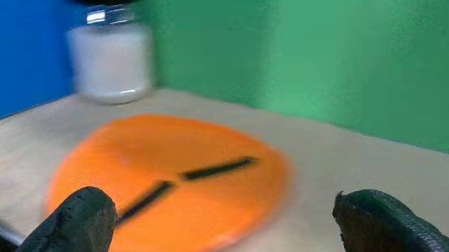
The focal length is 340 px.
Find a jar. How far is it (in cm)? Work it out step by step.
Pixel: (110, 38)
Endpoints: (68, 40), (151, 39)
Size in the image = √((151 - 68)² + (40 - 39)²) = 83 px
Real size ≈ 11.2 cm
Depth = focal length · real size / size in the image = 340 · 11.2 / 83 = 45.9 cm
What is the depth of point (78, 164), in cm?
34.0
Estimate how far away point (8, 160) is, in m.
0.367
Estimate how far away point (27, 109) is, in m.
0.471
